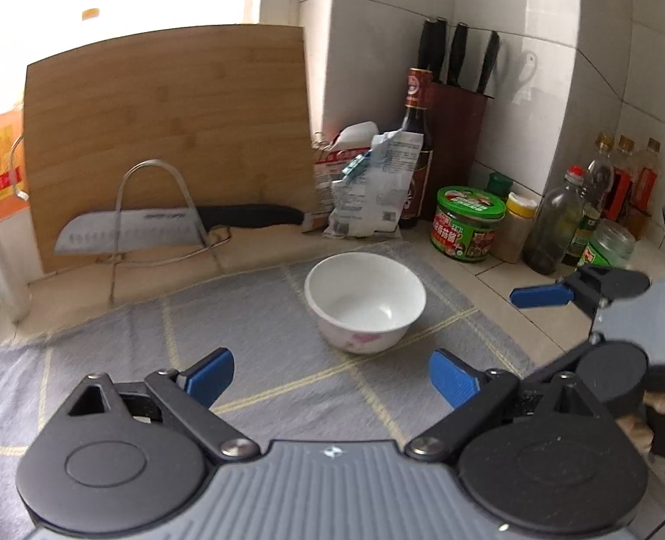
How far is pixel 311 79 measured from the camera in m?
0.443

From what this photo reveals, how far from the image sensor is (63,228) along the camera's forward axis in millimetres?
257

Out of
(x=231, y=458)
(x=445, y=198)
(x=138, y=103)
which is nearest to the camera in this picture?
(x=231, y=458)

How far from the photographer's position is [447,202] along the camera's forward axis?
41.1 centimetres

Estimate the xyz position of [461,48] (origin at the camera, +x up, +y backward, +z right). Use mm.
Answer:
(364, -408, 210)

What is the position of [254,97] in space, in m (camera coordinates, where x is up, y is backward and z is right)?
(0.200, -0.330, -0.090)

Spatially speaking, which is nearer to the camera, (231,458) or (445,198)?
(231,458)

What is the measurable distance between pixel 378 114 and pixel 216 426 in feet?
1.680

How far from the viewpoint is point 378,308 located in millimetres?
327

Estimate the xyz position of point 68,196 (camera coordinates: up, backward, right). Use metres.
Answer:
(0.079, -0.253, -0.281)

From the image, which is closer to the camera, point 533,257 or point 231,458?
point 231,458

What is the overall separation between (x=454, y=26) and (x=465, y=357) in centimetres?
54.4

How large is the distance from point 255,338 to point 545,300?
0.841 feet

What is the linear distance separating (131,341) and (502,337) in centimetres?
38.6

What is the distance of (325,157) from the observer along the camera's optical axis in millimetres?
444

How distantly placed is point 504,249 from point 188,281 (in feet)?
1.423

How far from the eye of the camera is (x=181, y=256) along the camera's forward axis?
0.376m

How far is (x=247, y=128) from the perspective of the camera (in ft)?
1.108

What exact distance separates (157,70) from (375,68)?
1.052 ft

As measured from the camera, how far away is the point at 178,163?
1.015 feet

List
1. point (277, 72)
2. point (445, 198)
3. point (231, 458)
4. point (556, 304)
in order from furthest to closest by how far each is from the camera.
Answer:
point (445, 198)
point (277, 72)
point (556, 304)
point (231, 458)

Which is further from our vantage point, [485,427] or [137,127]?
[137,127]

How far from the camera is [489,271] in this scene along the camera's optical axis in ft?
1.370
